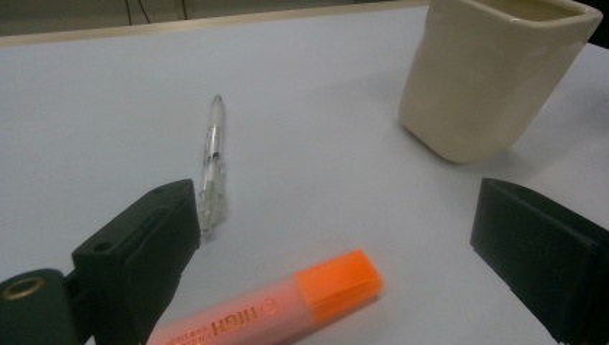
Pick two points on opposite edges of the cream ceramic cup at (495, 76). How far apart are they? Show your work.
True span ≈ 9.5 cm
Opposite edges: (417, 52), (550, 93)
Span in pixels = √((550 − 417)² + (93 − 52)²) = 139 px
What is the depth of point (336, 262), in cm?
16.1
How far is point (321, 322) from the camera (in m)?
0.151
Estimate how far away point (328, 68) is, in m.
0.347
